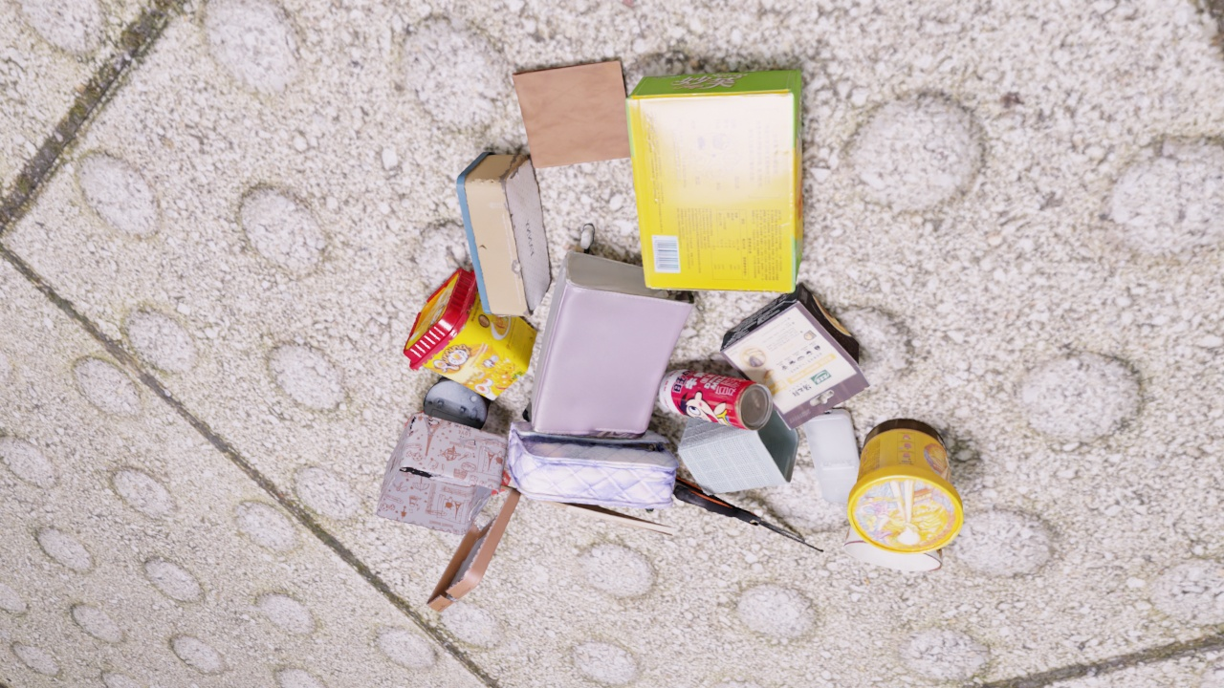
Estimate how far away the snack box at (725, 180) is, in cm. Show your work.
Edges: (718, 72), (717, 290)
True size ~ 21.5 cm
Size in the image = sqrt((718 - 717)**2 + (290 - 72)**2) = 218 px
Focal length ~ 880 px
Distance from the camera = focal length * true size / size in the image = 880 * 21.5 / 218 = 86.8 cm
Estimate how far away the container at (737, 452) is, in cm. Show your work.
Edges: (678, 454), (798, 444)
True size ~ 14.2 cm
Size in the image = sqrt((798 - 678)**2 + (454 - 444)**2) = 120 px
Distance from the camera = focal length * true size / size in the image = 880 * 14.2 / 120 = 104.1 cm
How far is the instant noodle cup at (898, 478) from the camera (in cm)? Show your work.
Edges: (905, 419), (905, 554)
True size ~ 15.2 cm
Size in the image = 554 - 419 = 135 px
Distance from the camera = focal length * true size / size in the image = 880 * 15.2 / 135 = 99.1 cm
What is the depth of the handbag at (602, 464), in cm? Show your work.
Edges: (505, 459), (676, 472)
True size ~ 20.4 cm
Size in the image = sqrt((676 - 505)**2 + (472 - 459)**2) = 171 px
Distance from the camera = focal length * true size / size in the image = 880 * 20.4 / 171 = 105.0 cm
